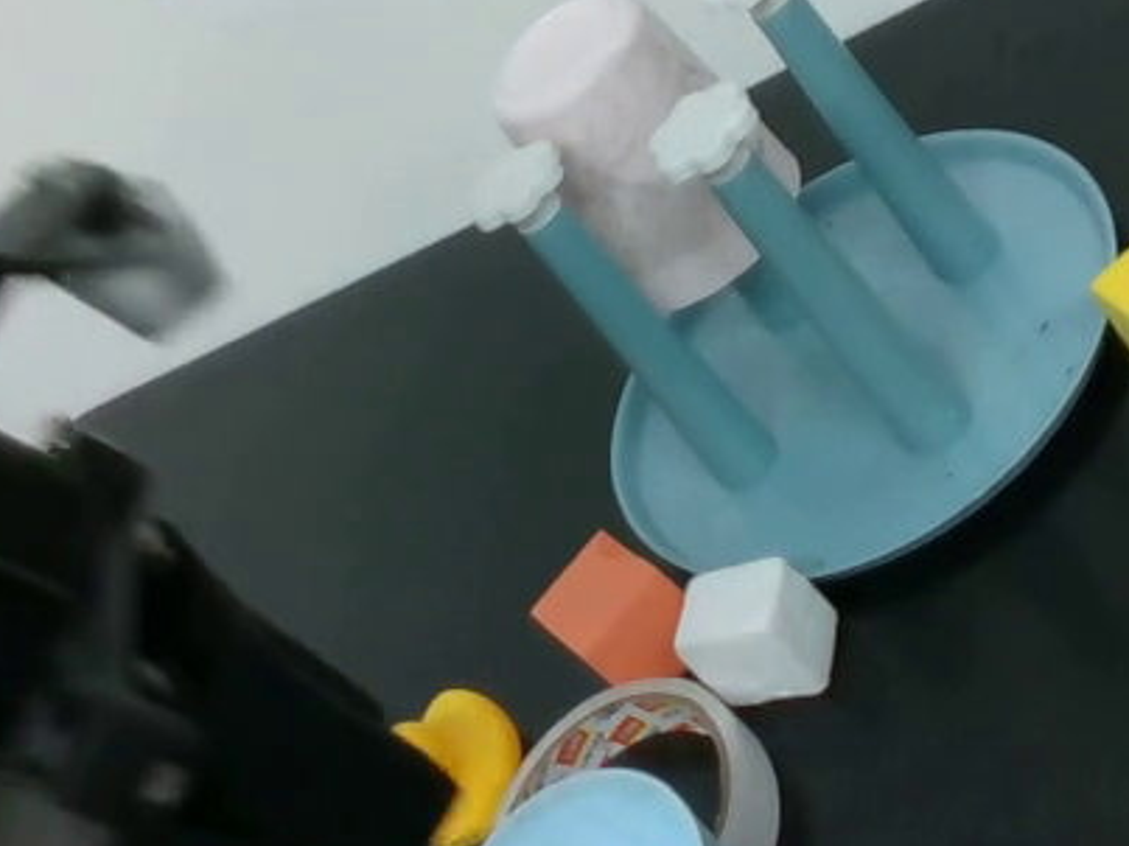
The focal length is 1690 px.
Q: With an aperture of 0.02 meters, is the gripper too narrow for the white cube at pixel 755,628? (yes/no)
A: Yes.
Q: Does the orange cube at pixel 609,606 measure more than 0.02 meters in width? (yes/no)
A: Yes.
